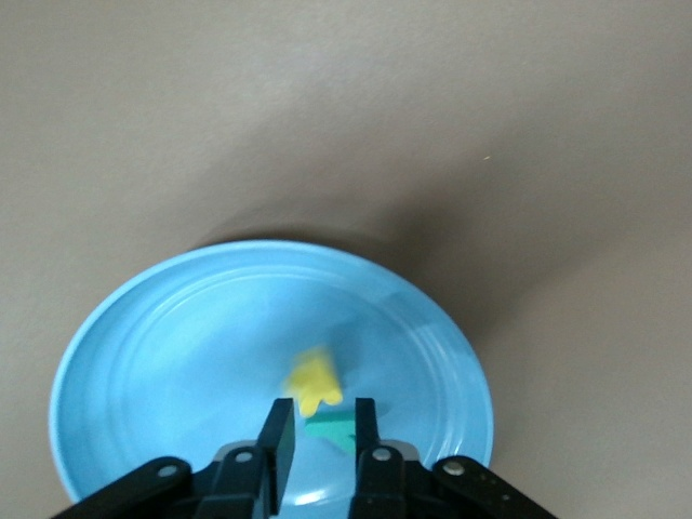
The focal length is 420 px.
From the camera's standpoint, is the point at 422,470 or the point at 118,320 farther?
the point at 118,320

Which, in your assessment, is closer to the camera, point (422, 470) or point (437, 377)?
point (422, 470)

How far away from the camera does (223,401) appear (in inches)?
7.92

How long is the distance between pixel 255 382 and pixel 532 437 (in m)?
0.148

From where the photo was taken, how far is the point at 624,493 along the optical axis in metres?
0.235

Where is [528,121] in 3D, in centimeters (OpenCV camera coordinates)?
(7.5, -6.0, 17.5)

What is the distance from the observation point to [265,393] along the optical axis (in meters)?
0.200

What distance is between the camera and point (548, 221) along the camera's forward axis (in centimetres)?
18.7

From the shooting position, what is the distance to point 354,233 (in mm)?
186

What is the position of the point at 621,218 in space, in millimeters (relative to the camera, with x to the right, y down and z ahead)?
(123, -21, 188)

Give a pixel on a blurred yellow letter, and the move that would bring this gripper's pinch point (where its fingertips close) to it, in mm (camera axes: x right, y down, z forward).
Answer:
[314, 380], offset (-6, -8, 30)

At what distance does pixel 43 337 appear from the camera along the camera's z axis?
198mm

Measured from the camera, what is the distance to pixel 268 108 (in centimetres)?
17.0

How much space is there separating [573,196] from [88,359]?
225 millimetres

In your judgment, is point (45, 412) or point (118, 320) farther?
point (45, 412)

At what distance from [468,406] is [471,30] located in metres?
0.159

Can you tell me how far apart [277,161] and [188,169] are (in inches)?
1.49

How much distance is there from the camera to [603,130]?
176 mm

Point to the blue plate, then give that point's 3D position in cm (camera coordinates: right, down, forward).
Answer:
(162, 347), at (-8.6, 3.8, 19.1)
